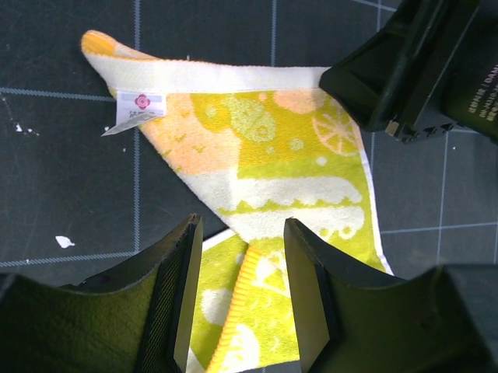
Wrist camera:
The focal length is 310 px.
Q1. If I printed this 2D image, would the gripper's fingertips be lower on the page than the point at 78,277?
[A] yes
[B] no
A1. [B]

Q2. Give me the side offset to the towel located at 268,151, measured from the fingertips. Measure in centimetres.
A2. Right by 1.9 centimetres

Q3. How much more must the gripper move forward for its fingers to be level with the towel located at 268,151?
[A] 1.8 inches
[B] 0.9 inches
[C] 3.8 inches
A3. [C]

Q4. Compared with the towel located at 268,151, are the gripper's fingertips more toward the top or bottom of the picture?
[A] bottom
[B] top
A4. [A]

